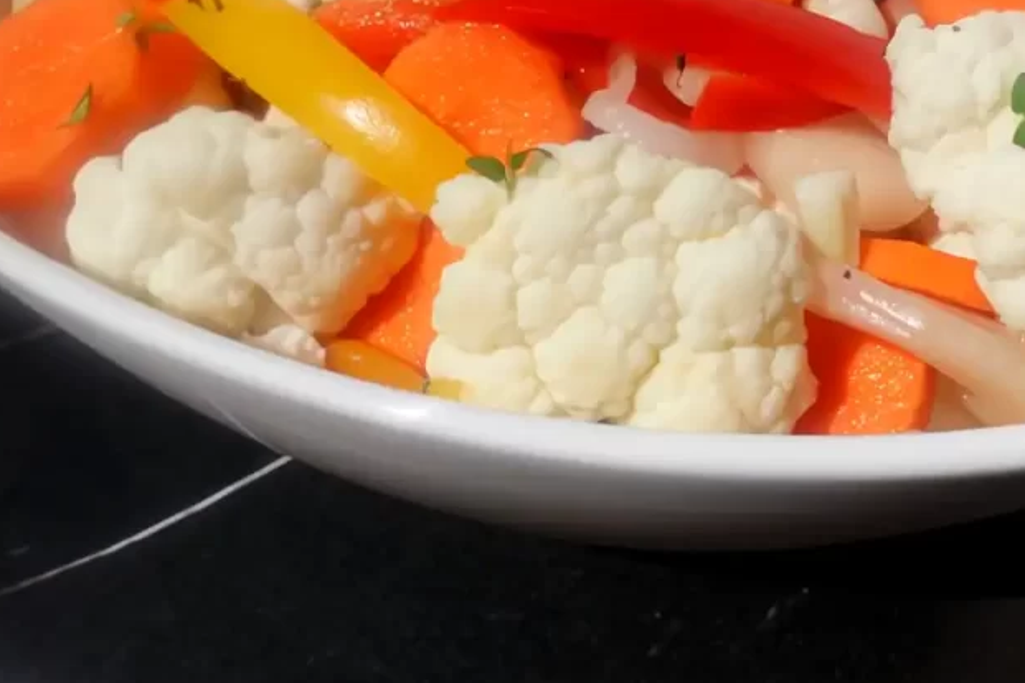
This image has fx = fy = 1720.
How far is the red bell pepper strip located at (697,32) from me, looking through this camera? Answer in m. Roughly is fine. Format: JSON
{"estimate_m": 0.20}
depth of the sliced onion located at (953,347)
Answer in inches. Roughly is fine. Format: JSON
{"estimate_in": 8}
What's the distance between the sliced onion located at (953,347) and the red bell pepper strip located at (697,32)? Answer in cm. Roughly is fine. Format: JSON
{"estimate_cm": 5}
